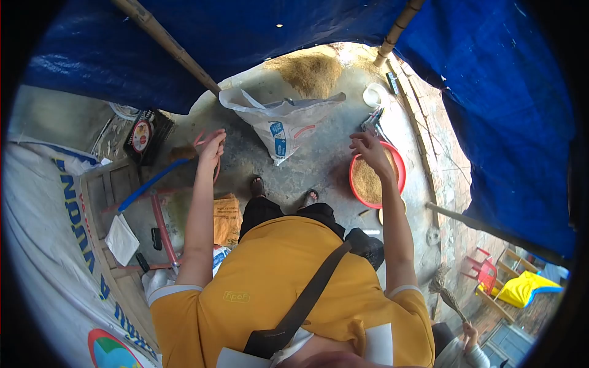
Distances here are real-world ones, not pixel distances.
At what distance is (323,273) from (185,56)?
3.431 feet

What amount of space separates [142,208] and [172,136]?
0.769 m

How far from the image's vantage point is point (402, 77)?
1209 mm

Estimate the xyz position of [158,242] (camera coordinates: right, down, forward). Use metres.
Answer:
(-0.639, 0.285, 0.699)

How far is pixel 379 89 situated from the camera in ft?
4.165

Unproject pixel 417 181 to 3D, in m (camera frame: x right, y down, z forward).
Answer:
(1.055, -0.016, 1.349)

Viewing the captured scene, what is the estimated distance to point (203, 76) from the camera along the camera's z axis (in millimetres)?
919

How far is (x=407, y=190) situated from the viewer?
1.345 m

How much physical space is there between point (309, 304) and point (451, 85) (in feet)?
3.834

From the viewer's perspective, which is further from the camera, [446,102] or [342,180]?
[342,180]

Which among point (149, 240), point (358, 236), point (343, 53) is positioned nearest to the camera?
point (358, 236)

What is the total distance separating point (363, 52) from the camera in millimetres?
1249

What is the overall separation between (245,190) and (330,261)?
43.33 inches

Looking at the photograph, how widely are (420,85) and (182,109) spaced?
1.986 meters

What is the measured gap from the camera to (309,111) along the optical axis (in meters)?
0.587

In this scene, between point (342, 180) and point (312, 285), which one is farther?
point (342, 180)

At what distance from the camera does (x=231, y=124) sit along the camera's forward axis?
1.277 m

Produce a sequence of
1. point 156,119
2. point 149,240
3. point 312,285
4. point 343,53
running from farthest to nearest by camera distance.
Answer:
point 343,53, point 156,119, point 149,240, point 312,285

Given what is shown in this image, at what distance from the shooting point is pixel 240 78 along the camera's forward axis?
122.9 cm

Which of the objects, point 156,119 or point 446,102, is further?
point 156,119

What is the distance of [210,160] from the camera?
17.43 inches

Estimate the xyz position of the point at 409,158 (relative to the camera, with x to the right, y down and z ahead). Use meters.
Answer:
(0.970, -0.208, 1.336)

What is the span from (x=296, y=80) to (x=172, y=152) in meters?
1.101
